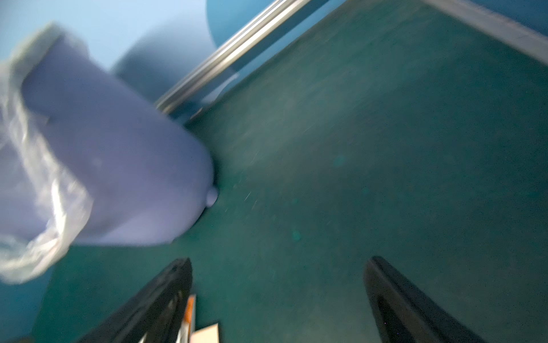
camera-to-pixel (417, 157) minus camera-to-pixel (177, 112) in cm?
Just about -28.9cm.
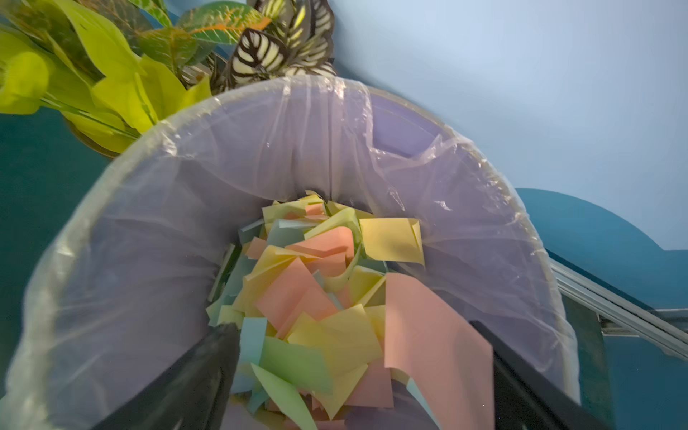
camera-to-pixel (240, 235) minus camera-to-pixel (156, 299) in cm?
Just about 11.0cm.
